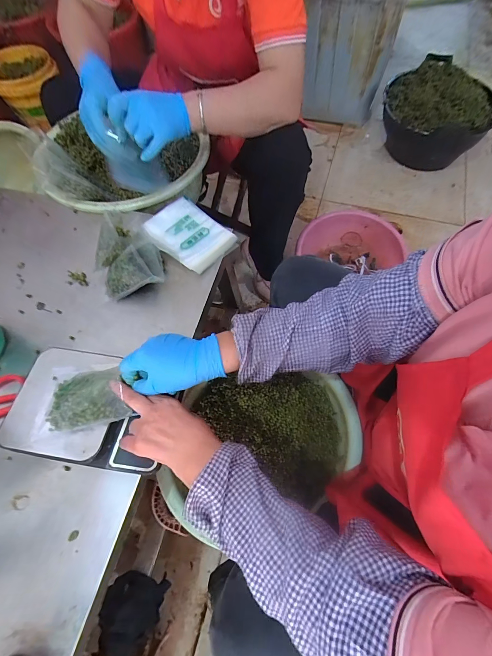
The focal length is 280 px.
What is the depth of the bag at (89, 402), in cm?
37.3
